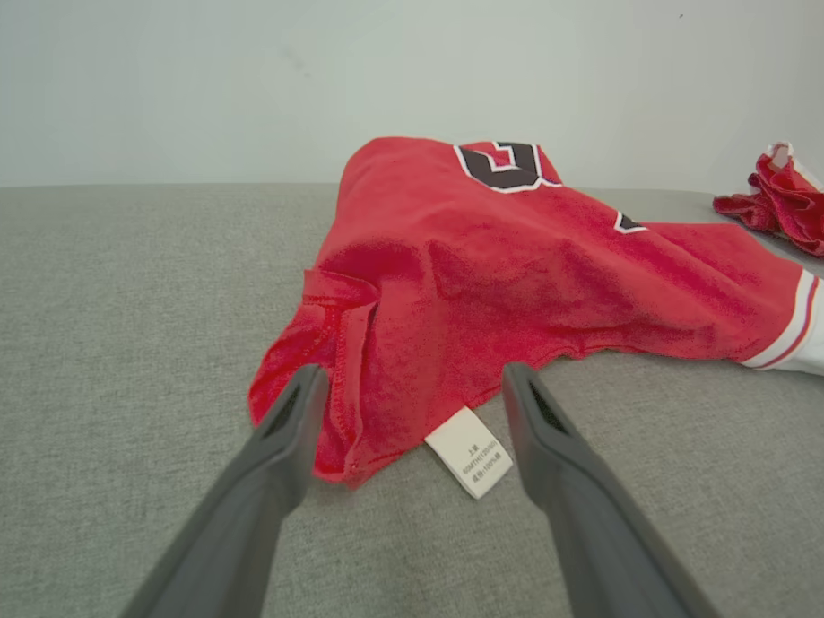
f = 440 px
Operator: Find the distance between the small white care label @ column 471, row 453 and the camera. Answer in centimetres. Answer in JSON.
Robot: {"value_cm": 17.6}
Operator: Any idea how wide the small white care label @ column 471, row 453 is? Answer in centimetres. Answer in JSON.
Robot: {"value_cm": 3.0}
